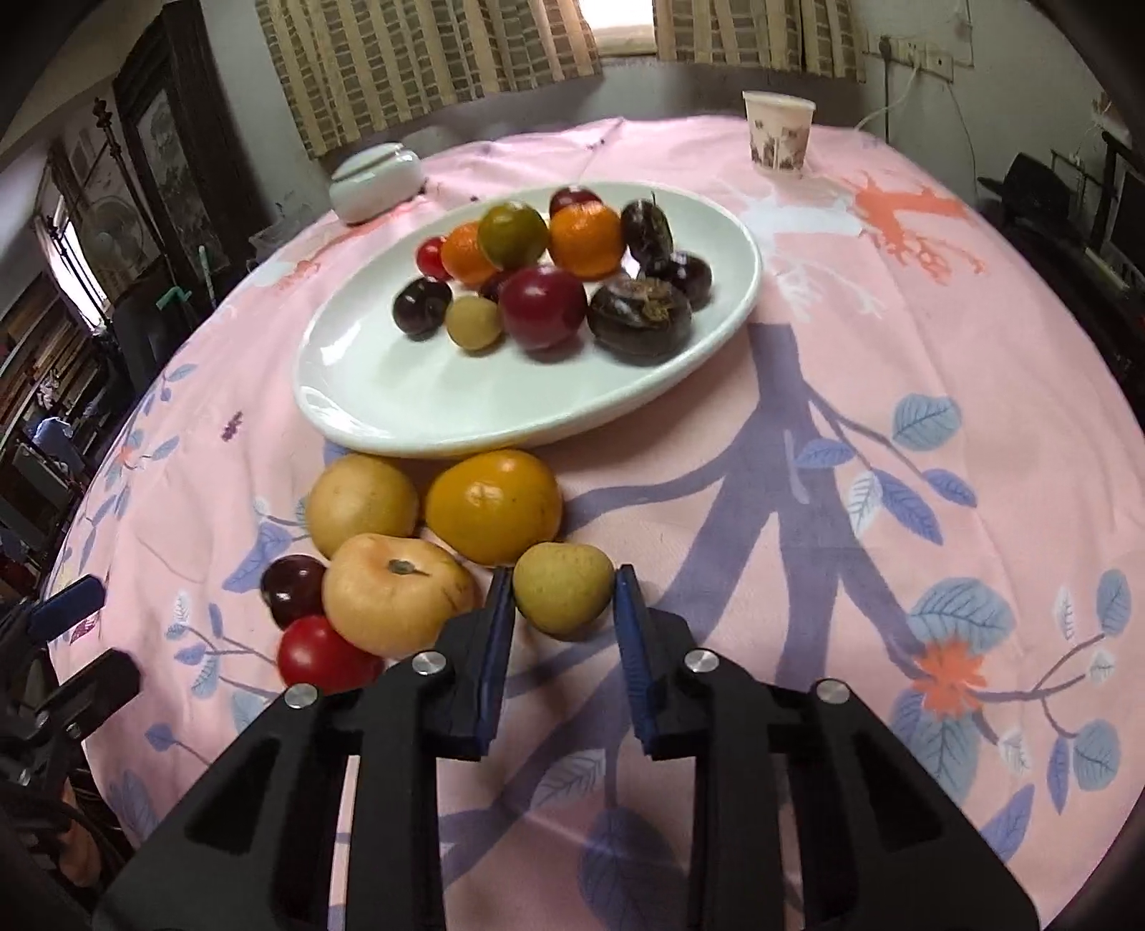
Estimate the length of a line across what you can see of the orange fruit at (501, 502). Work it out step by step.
Physical size ≈ 4.0 cm
Edges: (441, 539), (552, 473)
Apparent size = sqrt((552 - 441)^2 + (539 - 473)^2) = 129 px
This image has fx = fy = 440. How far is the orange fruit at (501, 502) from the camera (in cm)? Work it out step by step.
Depth = focal length * physical size / apparent size = 440 * 4.0 / 129 = 13.6 cm
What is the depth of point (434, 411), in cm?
19.4
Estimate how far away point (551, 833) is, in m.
0.090
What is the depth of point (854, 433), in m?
0.145
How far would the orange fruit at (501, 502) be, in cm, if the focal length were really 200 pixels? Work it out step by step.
Depth = focal length * physical size / apparent size = 200 * 4.0 / 129 = 6.2 cm
